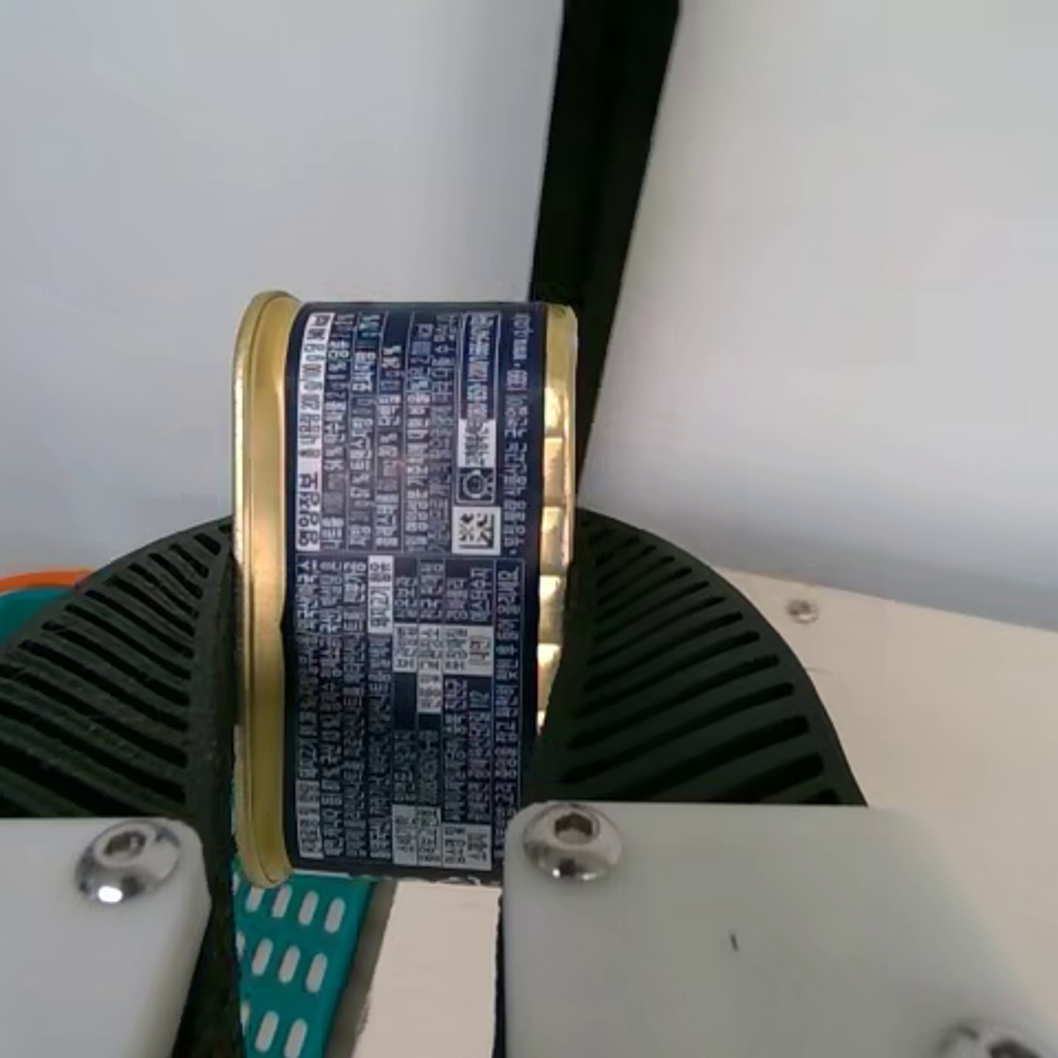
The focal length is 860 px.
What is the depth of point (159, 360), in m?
0.503
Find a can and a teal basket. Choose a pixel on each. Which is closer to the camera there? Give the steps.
Can: at (402, 430), depth ≈ 11.5 cm
Teal basket: at (298, 926), depth ≈ 34.8 cm
Comparison: 11.5 < 34.8
Answer: can
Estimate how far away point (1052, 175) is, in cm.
33.3
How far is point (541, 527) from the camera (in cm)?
11.3
